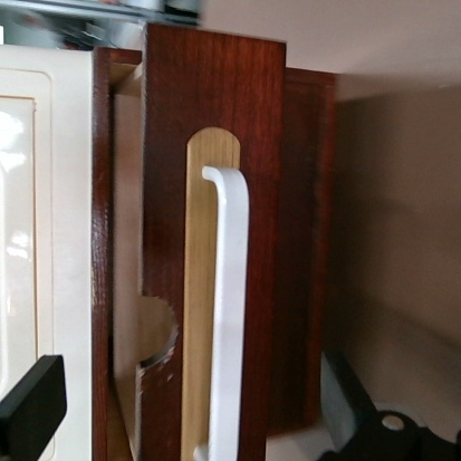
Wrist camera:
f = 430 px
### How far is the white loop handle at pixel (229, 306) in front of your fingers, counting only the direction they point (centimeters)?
4

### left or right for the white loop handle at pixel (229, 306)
right

